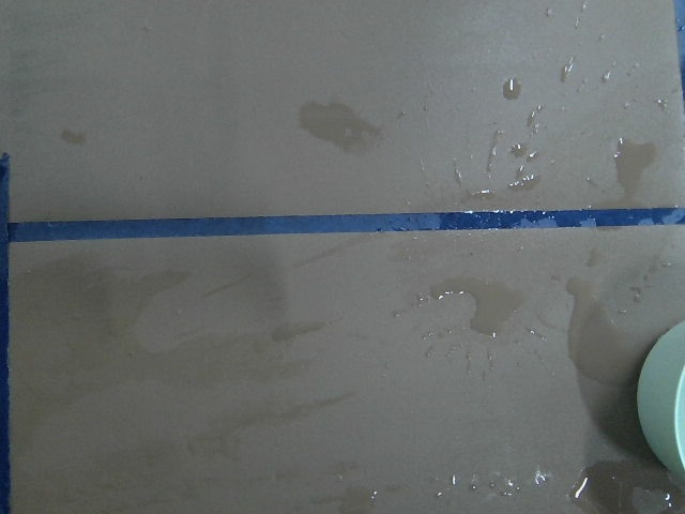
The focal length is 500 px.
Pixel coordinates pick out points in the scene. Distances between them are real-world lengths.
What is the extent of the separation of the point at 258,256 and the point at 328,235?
4.0cm

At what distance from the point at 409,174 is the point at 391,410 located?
0.434 feet

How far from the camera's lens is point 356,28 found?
283 mm

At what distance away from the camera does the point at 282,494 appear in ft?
0.871

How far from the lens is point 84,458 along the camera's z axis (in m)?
0.256

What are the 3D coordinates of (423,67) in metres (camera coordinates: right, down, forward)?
(0.046, -0.110, 0.286)

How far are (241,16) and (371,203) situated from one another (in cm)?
12.7

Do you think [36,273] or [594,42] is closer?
[36,273]

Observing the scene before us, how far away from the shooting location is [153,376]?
0.262m

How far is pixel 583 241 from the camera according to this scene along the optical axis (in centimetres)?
29.1

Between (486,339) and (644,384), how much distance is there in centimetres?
9.1

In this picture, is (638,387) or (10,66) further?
(638,387)

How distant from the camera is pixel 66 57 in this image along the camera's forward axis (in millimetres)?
266

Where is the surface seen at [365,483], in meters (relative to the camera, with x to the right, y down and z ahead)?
(0.012, 0.121, 0.270)

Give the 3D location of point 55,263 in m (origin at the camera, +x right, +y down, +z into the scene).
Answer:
(-0.150, 0.002, 0.260)

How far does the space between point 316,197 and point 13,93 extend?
16.9cm

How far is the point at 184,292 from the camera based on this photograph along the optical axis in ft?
0.871

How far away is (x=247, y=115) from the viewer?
274 millimetres

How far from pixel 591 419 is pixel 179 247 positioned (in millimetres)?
251

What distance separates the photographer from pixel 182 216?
0.268 metres
